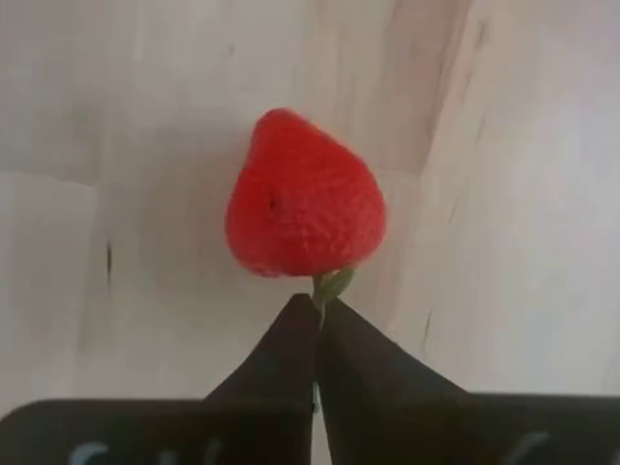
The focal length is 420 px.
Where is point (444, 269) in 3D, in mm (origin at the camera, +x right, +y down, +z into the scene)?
(43, 12, 139)

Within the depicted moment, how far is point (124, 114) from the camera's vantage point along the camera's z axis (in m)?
0.107

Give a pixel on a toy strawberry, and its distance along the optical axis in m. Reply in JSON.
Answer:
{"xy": [305, 194], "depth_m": 0.090}

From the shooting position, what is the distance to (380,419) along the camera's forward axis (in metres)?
0.057

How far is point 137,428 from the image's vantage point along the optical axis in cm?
3.3

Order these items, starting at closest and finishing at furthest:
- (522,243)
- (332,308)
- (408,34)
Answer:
1. (332,308)
2. (408,34)
3. (522,243)

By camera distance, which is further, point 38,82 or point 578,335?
point 578,335

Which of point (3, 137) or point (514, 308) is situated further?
point (514, 308)

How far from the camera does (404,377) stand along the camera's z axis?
65 millimetres

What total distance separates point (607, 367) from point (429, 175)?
0.106m

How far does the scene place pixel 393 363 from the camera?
69 mm

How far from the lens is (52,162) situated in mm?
104

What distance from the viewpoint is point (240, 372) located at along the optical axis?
6.4 centimetres

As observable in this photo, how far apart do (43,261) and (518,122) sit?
0.149 meters

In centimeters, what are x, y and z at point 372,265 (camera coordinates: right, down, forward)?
(1.9, 1.0, 13.2)

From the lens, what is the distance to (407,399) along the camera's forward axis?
5.7 cm

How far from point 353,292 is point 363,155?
42mm

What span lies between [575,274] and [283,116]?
12.0 cm
